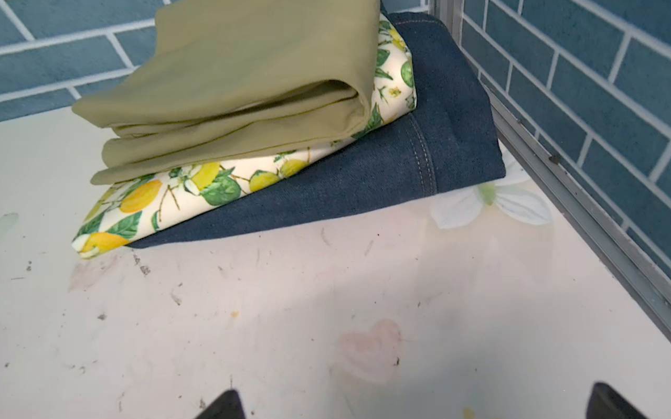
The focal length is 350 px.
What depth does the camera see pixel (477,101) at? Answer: 273 mm.
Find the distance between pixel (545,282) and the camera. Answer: 205 mm.
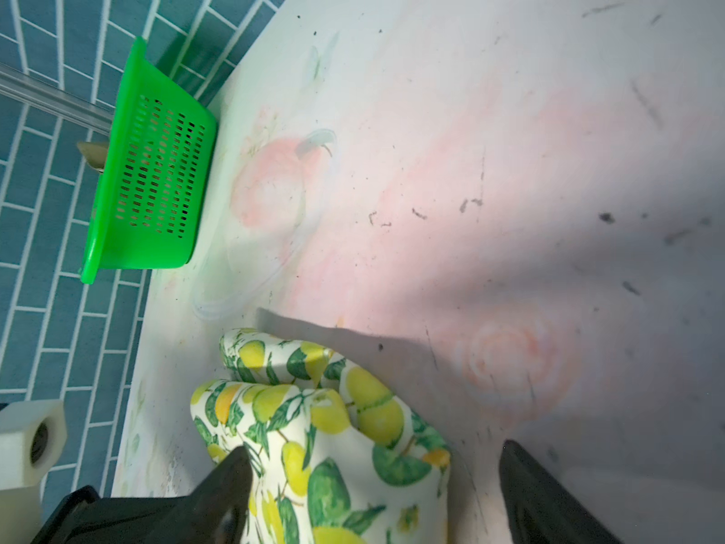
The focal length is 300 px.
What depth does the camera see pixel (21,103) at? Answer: 543 mm.
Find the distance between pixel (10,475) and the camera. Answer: 133 mm.
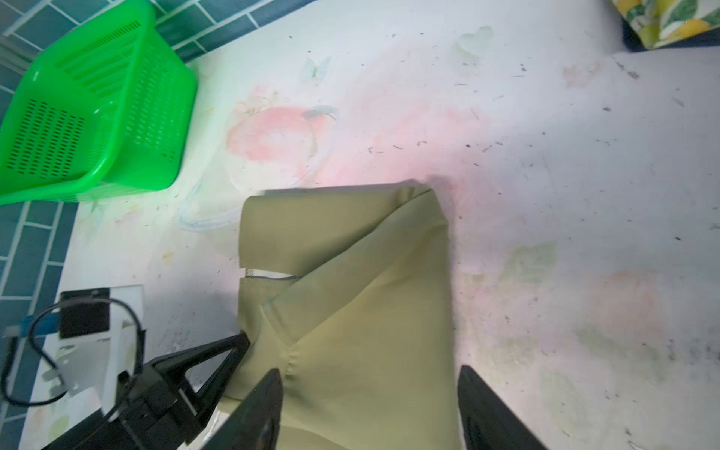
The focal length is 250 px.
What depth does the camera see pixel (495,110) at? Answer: 246 mm.
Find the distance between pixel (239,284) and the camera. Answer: 311 mm.
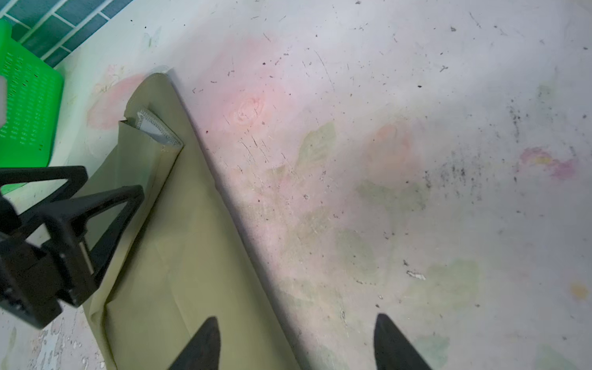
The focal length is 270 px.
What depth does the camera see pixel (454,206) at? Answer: 189 mm.
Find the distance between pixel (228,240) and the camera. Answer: 241 mm.
